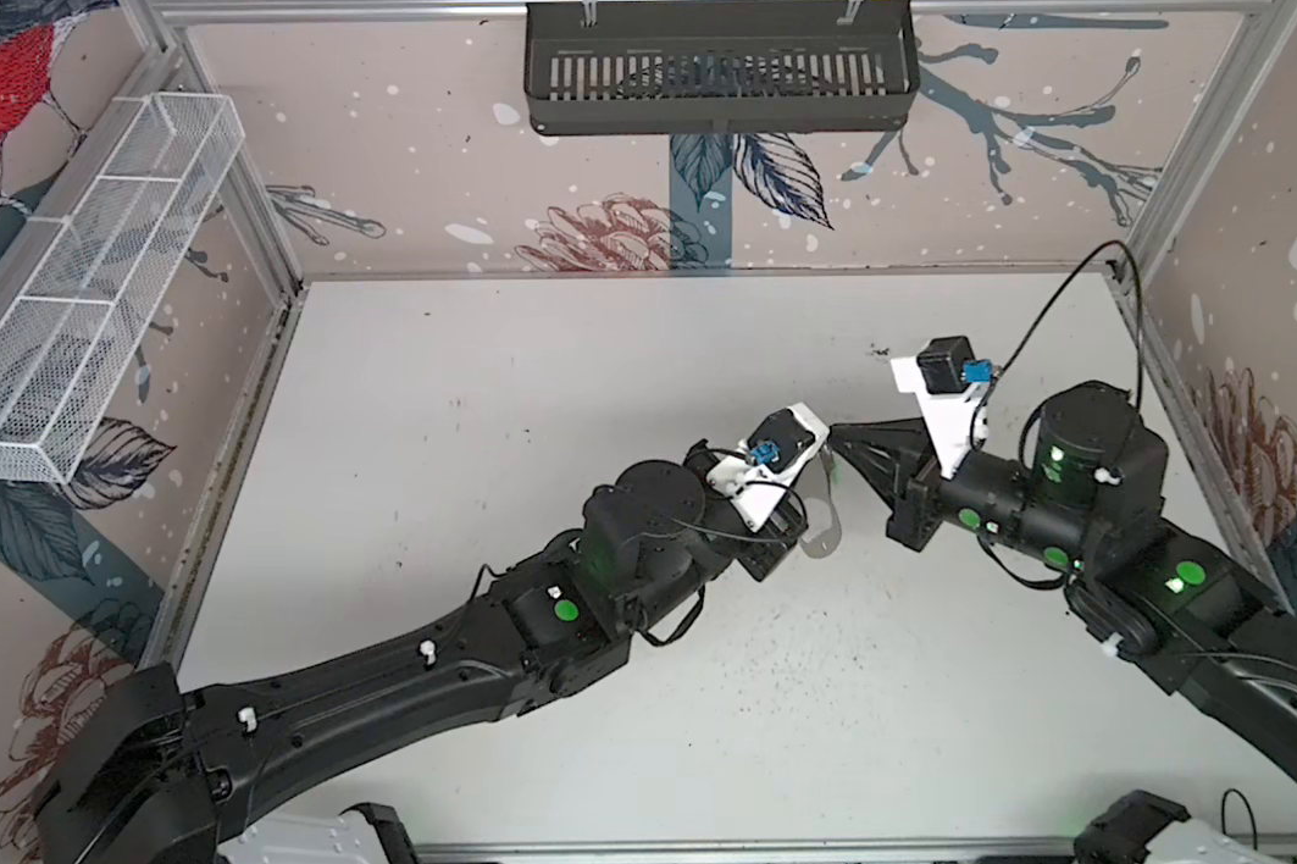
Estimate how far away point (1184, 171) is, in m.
1.127
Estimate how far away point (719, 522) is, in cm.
62.3
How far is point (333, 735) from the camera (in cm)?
46.0
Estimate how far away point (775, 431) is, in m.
0.576
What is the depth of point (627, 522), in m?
0.531
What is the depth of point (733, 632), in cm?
91.4
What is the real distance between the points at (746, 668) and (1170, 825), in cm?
37.5
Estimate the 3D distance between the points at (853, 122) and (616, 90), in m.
0.307
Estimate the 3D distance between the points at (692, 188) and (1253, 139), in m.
0.671
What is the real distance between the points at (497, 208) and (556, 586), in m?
0.753
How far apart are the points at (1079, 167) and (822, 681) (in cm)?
75.0
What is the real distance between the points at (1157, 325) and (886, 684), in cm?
69.4
